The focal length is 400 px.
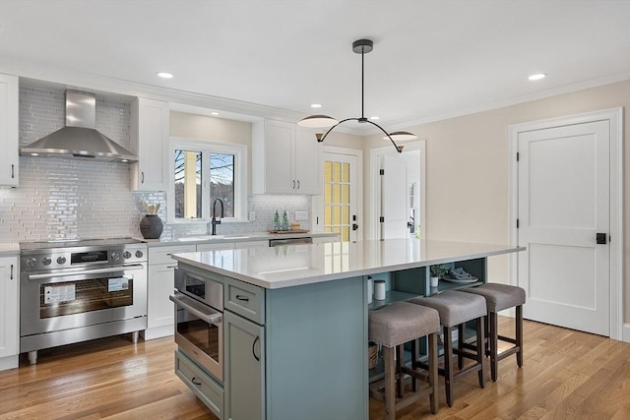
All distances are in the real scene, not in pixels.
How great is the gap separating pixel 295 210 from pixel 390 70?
2609 millimetres

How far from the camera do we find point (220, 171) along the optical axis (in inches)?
198

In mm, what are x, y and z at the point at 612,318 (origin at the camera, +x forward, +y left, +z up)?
(3732, -2805, -1020)

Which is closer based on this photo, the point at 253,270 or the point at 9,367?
the point at 253,270

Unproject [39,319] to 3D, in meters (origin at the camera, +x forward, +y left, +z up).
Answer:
(3.18, 2.20, -0.88)

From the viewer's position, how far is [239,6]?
2.46 metres

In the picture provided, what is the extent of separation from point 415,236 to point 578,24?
6.84m

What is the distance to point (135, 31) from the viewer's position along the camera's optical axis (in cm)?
280

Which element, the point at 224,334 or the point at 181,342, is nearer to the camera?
the point at 224,334

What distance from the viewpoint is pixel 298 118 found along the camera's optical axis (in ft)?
17.4

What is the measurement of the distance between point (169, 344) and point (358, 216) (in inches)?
140

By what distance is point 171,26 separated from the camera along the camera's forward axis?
8.92 feet

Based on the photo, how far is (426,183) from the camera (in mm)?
5398

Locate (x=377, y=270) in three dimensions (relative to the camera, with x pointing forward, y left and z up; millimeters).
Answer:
(2039, -322, -314)

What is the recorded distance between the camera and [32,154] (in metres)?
3.54

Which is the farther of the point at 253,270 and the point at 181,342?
the point at 181,342

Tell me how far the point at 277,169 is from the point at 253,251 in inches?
94.3

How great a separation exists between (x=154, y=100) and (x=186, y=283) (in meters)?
2.39

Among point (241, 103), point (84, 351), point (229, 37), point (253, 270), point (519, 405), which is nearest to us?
point (253, 270)

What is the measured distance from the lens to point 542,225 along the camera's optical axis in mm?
4238

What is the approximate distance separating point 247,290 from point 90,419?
1.37m

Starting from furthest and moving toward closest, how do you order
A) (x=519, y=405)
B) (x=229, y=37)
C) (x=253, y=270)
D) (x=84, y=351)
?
1. (x=84, y=351)
2. (x=229, y=37)
3. (x=519, y=405)
4. (x=253, y=270)

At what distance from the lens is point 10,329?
120 inches
